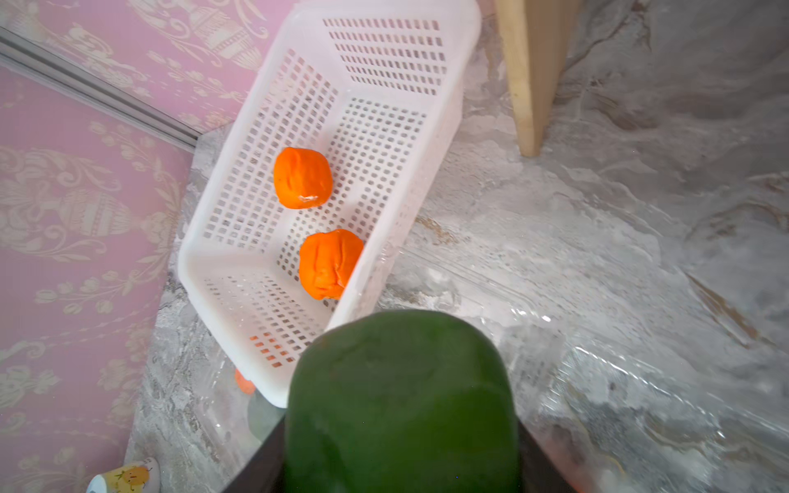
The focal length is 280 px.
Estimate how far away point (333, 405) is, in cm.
6.9
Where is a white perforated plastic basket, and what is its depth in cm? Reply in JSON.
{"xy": [357, 91], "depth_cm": 39.7}
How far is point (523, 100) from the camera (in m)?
0.198
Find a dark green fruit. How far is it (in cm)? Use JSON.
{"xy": [401, 418], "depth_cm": 6.6}
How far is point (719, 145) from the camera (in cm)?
20.9
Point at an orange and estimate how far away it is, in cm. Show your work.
Position in the image: (302, 171)
Edges: (273, 178), (332, 178)
Size in pixels = 332 - 273 = 59 px
True size ≈ 6.8 cm
Distance from the camera = focal length * true size / size in pixels = 280 * 6.8 / 59 = 32.3 cm
